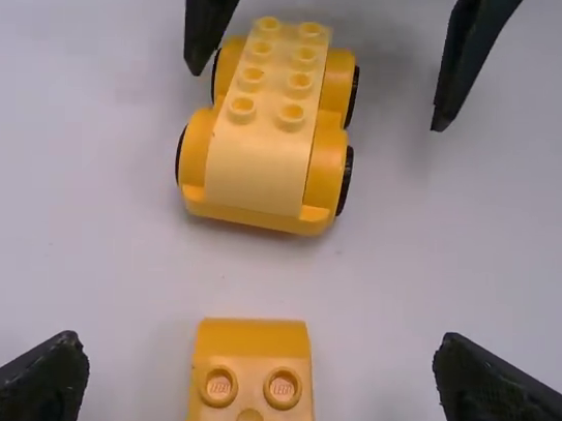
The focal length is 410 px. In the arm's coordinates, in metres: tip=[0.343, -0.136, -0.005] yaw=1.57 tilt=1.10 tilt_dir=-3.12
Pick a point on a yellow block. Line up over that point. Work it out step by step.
Yellow block: at (250, 388)
Where the gripper would land: (260, 370)
Error right in the image: about -0.002 m
Error up in the image: about -0.004 m
Image right, in the arm's axes = (cos(yaw), sin(yaw)) = (cos(1.57), sin(1.57)) = (0.001, 1.000)
Image up, in the arm's axes = (-sin(yaw), cos(yaw)) = (-1.000, 0.001)
Move = error right * image right + error up * image up = -0.002 * (0.001, 1.000) + (-0.004) * (-1.000, 0.001) = (0.004, -0.002) m
Goal = tip + move = (0.343, -0.136) + (0.004, -0.002) = (0.347, -0.138) m
Length of the move = sqrt(0.004^2 + (-0.002)^2) = 0.004 m
Lined up to begin with (within 0.02 m)? 0.004 < 0.02, so yes
